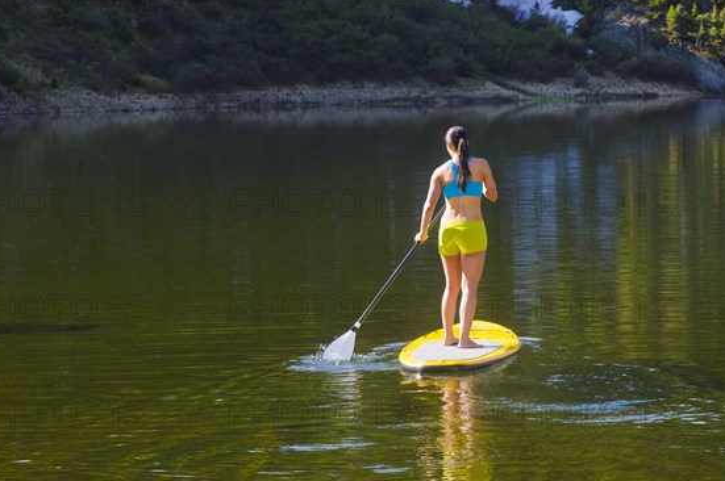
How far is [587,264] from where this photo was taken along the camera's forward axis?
1953 centimetres

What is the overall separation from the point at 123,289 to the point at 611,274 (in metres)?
6.08

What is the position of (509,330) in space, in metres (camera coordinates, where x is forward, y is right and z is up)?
(13.71, 1.37, -0.84)

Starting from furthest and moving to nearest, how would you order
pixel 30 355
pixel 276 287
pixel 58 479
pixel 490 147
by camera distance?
pixel 490 147 → pixel 276 287 → pixel 30 355 → pixel 58 479

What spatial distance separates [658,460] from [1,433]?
484 cm

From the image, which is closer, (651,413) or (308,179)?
(651,413)

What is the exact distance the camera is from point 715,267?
742 inches

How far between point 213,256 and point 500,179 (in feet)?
43.2

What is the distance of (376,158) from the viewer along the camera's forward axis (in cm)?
3928

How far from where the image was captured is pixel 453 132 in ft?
41.5

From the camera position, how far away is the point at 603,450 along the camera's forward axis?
34.0 ft

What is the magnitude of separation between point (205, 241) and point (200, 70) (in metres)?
55.1

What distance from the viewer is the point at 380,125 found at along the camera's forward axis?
5712 cm

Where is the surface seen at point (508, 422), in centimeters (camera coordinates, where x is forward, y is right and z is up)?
(1108, 109, -136)

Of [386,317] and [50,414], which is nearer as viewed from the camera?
[50,414]

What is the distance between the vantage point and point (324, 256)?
812 inches

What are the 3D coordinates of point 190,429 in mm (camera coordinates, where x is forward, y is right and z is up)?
(11115, -1296, -1419)

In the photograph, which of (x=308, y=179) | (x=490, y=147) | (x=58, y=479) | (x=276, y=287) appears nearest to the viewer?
(x=58, y=479)

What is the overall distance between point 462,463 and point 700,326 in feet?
17.4

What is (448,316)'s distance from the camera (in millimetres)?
13066

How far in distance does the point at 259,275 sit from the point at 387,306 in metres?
2.99

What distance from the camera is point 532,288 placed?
17.4m

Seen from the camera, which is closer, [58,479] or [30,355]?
[58,479]
